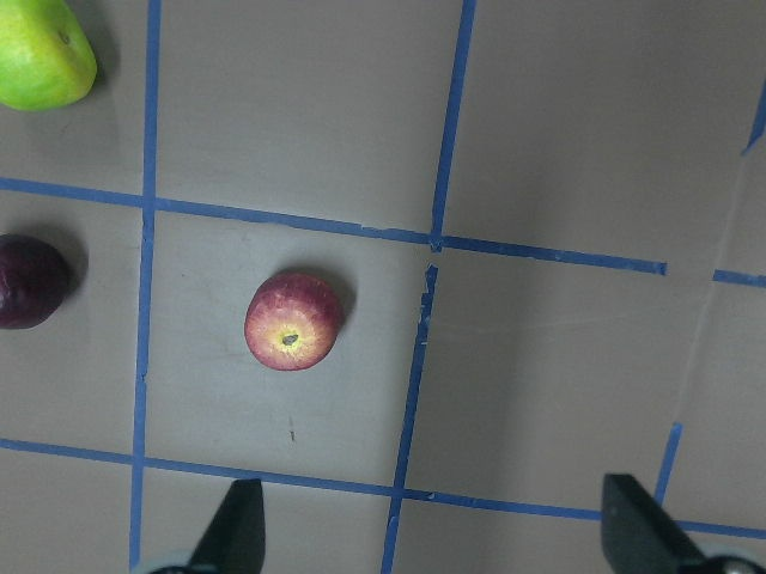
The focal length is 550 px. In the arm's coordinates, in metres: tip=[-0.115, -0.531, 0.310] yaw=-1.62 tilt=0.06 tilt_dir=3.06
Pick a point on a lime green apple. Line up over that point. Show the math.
Lime green apple: pixel (46, 53)
Going straight down, the gripper lands at: (404, 290)
Gap right in the image ~ -0.241 m
Gap up in the image ~ 0.180 m
Image right, in the arm's axes = (cos(yaw), sin(yaw)) = (cos(-1.62), sin(-1.62)) = (-0.049, -0.999)
Image up, in the arm's axes = (-sin(yaw), cos(yaw)) = (0.999, -0.049)
Move = gap right * image right + gap up * image up = -0.241 * (-0.049, -0.999) + 0.180 * (0.999, -0.049) = (0.192, 0.232) m
Goal = tip + move = (-0.115, -0.531) + (0.192, 0.232) = (0.077, -0.299) m
Distance to move = sqrt(0.192**2 + 0.232**2) = 0.301 m
Lined up before moving (within 0.02 m)? 0.301 >= 0.02, so no
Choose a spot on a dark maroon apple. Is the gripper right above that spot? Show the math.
Dark maroon apple: pixel (32, 269)
Going straight down, the gripper lands at: (404, 290)
Gap right in the image ~ -0.284 m
Gap up in the image ~ 0.030 m
Image right, in the arm's axes = (cos(yaw), sin(yaw)) = (cos(-1.62), sin(-1.62)) = (-0.049, -0.999)
Image up, in the arm's axes = (-sin(yaw), cos(yaw)) = (0.999, -0.049)
Move = gap right * image right + gap up * image up = -0.284 * (-0.049, -0.999) + 0.030 * (0.999, -0.049) = (0.044, 0.282) m
Goal = tip + move = (-0.115, -0.531) + (0.044, 0.282) = (-0.071, -0.249) m
Distance to move = sqrt(0.044**2 + 0.282**2) = 0.285 m
Lined up (within 0.02 m)? 0.285 >= 0.02, so no
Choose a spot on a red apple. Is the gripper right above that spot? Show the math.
Red apple: pixel (293, 319)
Going straight down, the gripper lands at: (404, 290)
Gap right in the image ~ -0.084 m
Gap up in the image ~ -0.009 m
Image right, in the arm's axes = (cos(yaw), sin(yaw)) = (cos(-1.62), sin(-1.62)) = (-0.049, -0.999)
Image up, in the arm's axes = (-sin(yaw), cos(yaw)) = (0.999, -0.049)
Move = gap right * image right + gap up * image up = -0.084 * (-0.049, -0.999) + (-0.009) * (0.999, -0.049) = (-0.005, 0.084) m
Goal = tip + move = (-0.115, -0.531) + (-0.005, 0.084) = (-0.120, -0.447) m
Distance to move = sqrt((-0.005)**2 + 0.084**2) = 0.084 m
Lined up (within 0.02 m)? 0.084 >= 0.02, so no
